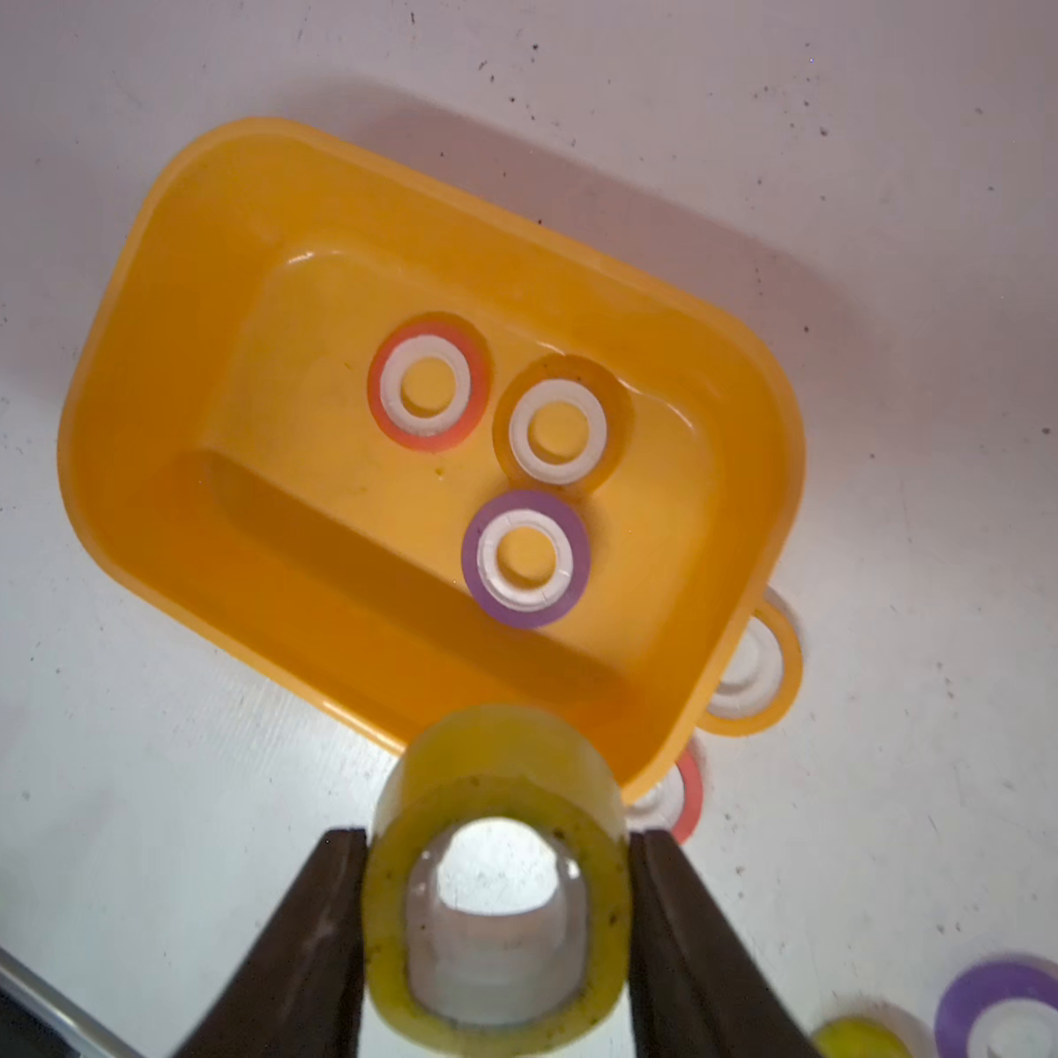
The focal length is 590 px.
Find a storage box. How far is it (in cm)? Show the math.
Position in the image: (128, 383)
Edge pixels: (93, 325), (793, 632)
Apparent size = √((793 - 93)² + (632 - 325)²) = 764 px
Real size ≈ 30.0 cm
Depth = focal length · real size / apparent size = 590 · 30.0 / 764 = 23.2 cm
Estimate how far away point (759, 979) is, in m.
0.065
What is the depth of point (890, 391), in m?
0.235
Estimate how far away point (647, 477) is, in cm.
24.7
